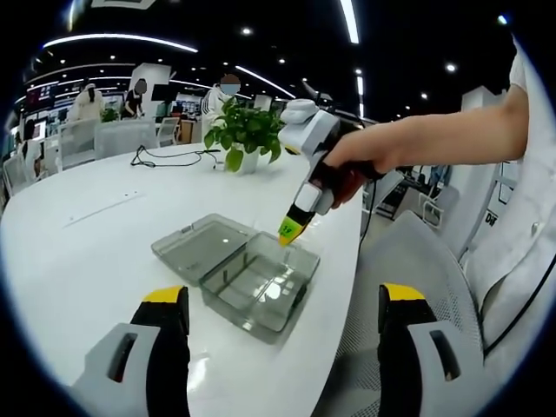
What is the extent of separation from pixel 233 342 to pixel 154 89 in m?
3.90

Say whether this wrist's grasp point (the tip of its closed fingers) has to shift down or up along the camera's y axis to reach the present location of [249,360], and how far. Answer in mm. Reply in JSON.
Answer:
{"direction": "down", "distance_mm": 116}

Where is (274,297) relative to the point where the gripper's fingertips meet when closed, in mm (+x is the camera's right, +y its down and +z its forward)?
(-14, 75, 133)

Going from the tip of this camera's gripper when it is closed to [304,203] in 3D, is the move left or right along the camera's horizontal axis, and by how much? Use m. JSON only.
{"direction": "right", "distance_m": 0.022}

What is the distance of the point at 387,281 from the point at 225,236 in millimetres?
299

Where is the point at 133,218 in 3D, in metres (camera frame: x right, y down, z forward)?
(-0.335, 0.025, 0.311)

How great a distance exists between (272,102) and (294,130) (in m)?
5.89

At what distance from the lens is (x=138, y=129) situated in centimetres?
79.2

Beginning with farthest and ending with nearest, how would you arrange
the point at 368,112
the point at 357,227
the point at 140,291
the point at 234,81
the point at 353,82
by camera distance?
the point at 368,112, the point at 353,82, the point at 234,81, the point at 357,227, the point at 140,291

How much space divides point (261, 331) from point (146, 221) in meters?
0.33

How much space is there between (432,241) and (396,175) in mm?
1247

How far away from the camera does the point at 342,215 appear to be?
57.6 centimetres

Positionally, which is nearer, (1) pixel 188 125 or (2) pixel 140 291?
(2) pixel 140 291

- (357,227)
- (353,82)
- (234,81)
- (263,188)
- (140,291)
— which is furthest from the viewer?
(353,82)

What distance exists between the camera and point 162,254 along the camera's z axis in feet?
0.74

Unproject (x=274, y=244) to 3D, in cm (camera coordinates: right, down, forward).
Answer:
(-1.2, 6.4, 31.5)

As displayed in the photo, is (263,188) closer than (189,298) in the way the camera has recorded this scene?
No

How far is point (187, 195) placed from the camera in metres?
0.47

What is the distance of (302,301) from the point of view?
0.25m

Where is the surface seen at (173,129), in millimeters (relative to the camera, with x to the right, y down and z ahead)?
(-1739, -1243, 2363)

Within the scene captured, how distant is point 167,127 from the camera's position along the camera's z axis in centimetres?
215.4

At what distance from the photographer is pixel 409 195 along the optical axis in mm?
2450

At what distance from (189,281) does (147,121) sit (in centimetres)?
116.7

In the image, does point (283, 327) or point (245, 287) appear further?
point (245, 287)

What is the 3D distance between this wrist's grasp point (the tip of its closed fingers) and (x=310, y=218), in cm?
12.4

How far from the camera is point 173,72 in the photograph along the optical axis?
11.368 ft

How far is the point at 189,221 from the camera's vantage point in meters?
0.37
